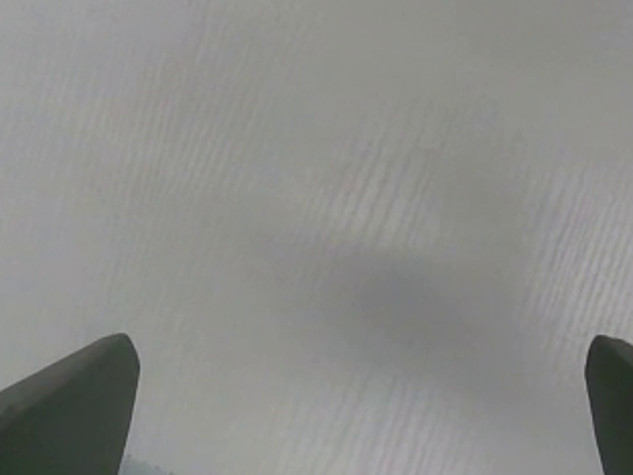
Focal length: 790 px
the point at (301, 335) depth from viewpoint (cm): 32.1
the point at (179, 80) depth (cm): 32.7
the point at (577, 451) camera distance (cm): 30.3
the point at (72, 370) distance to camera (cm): 12.5
